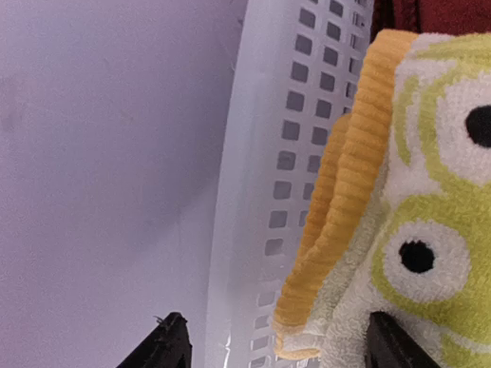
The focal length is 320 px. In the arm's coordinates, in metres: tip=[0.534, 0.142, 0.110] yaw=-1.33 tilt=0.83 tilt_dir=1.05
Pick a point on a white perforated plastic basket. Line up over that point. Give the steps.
White perforated plastic basket: at (304, 42)
Where the gripper would land: (284, 326)
Offset right in the picture ≈ 0.003 m
Offset up in the picture ≈ 0.096 m
Picture right, in the arm's axes = (cos(yaw), sin(yaw)) = (cos(-1.33), sin(-1.33)) = (0.238, -0.971)
Picture up, in the arm's axes = (-sin(yaw), cos(yaw)) = (0.971, 0.238)
Move = offset right × picture right + offset up × picture up = 0.003 × (0.238, -0.971) + 0.096 × (0.971, 0.238) = (0.094, 0.020) m
New position = tip + move = (0.534, 0.142) + (0.094, 0.020) = (0.628, 0.162) m
Distance to move = √(0.094² + 0.020²) = 0.096 m
Lined up to begin with (within 0.02 m)? 0.096 ≥ 0.02, so no
